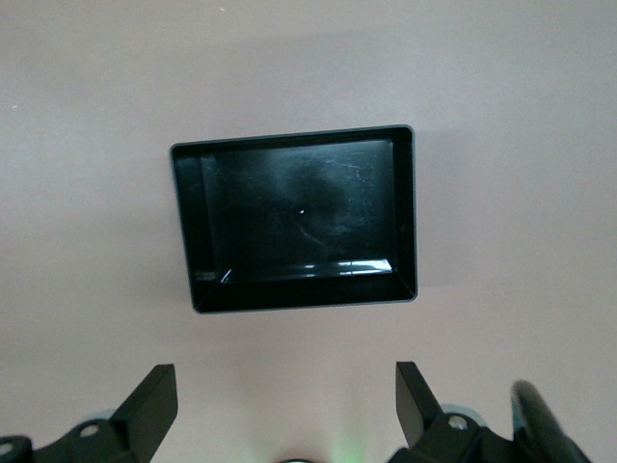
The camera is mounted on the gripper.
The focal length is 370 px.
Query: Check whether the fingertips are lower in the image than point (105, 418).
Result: No
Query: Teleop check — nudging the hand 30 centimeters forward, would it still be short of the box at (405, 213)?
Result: Yes
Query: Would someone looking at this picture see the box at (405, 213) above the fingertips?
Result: Yes
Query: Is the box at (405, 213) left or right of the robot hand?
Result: Right
